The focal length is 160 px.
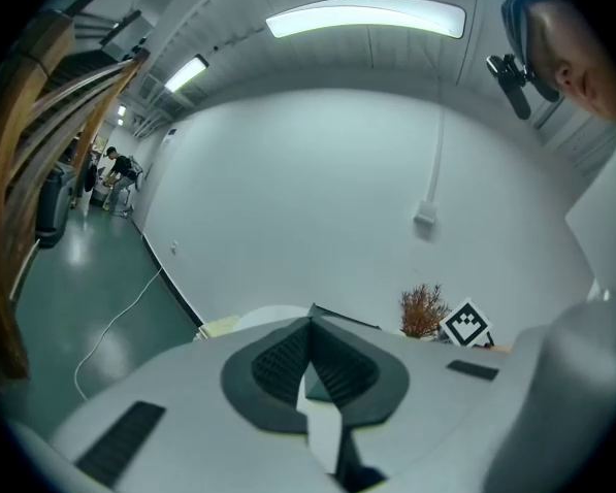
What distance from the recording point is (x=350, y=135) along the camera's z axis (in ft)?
2.590

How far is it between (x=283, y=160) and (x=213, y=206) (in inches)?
26.03

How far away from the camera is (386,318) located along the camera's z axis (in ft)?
2.071

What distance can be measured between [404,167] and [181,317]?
1.865m

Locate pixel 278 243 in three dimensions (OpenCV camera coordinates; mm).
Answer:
(-167, -14, 857)

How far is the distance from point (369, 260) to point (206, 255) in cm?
110.5

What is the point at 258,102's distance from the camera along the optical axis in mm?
1137

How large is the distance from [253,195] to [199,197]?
645 millimetres

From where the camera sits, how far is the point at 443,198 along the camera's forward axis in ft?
1.957

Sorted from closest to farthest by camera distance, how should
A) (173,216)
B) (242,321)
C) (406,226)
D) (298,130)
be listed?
(242,321)
(406,226)
(298,130)
(173,216)

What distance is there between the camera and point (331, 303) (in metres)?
0.722

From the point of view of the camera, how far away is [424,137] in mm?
642

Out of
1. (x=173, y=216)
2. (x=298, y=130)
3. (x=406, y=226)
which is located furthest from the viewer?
(x=173, y=216)

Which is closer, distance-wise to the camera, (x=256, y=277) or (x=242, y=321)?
(x=242, y=321)

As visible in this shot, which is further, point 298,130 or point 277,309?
point 298,130

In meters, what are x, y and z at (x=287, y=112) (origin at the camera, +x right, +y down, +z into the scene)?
(-0.161, -1.043, 0.981)

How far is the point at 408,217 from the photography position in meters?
0.650

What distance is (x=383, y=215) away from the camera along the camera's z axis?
690 mm

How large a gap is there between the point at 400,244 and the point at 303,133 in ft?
2.977

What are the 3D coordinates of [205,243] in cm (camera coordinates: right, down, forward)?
(-78.3, -1.6, 107.1)

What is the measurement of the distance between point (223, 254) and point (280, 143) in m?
0.860

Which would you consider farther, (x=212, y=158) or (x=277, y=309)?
(x=212, y=158)

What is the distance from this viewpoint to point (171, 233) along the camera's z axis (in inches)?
50.97
